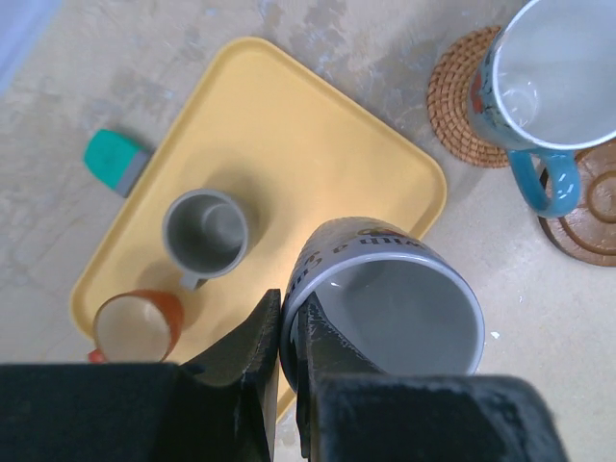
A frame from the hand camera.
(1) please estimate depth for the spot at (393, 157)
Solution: 12 in.
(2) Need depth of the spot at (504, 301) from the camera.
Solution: 12 in.
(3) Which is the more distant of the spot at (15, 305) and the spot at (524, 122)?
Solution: The spot at (15, 305).
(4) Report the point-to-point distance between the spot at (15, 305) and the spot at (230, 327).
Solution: 9 in.
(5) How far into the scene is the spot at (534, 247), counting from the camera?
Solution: 12 in.
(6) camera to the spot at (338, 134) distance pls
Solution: 12 in.
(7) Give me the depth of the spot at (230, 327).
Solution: 13 in.
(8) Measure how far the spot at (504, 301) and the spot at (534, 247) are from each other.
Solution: 2 in.
